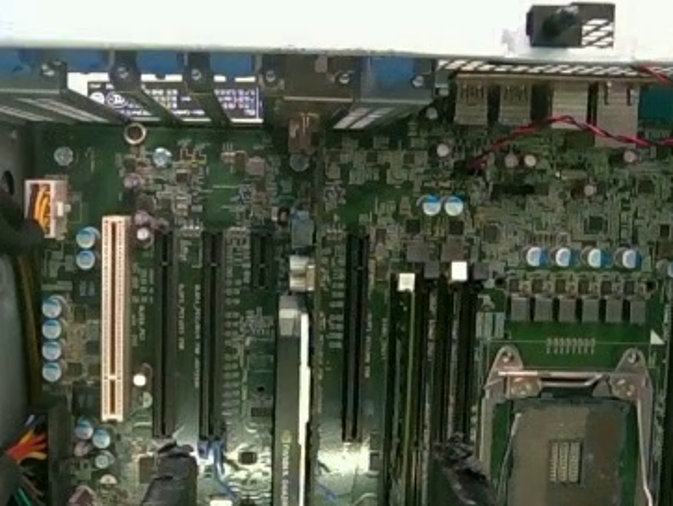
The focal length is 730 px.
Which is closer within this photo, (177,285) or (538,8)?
(538,8)

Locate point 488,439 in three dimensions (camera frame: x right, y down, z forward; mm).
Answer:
(66, 82, 328)

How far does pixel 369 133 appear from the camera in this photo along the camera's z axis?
0.313 metres

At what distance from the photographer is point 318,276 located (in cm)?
31.3

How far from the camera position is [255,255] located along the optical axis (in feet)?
1.018

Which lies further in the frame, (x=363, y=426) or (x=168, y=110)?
(x=363, y=426)

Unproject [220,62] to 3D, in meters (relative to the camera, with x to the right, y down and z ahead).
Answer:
(-0.030, -0.050, 0.188)

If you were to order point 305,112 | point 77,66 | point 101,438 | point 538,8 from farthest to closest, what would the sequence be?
point 101,438 > point 305,112 > point 77,66 > point 538,8

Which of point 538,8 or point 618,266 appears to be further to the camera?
point 618,266

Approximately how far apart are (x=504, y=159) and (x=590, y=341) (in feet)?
0.291

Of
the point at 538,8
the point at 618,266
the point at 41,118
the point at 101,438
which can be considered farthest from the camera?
the point at 618,266

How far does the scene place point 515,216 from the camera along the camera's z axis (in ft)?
1.056

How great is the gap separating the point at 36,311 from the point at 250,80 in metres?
0.164

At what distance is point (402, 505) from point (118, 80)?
0.223 meters

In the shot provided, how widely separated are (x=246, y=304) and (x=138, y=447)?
0.079 meters

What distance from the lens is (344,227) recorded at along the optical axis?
31.5 centimetres

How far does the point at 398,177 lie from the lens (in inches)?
12.43

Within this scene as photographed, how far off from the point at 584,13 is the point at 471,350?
0.182m

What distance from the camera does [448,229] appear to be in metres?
0.320

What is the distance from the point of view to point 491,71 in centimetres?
28.0

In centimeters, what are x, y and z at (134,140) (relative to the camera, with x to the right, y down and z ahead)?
(-8.5, -4.8, 30.4)

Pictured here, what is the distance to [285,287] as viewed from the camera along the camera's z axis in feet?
1.034

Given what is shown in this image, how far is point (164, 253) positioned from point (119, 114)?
2.53 inches
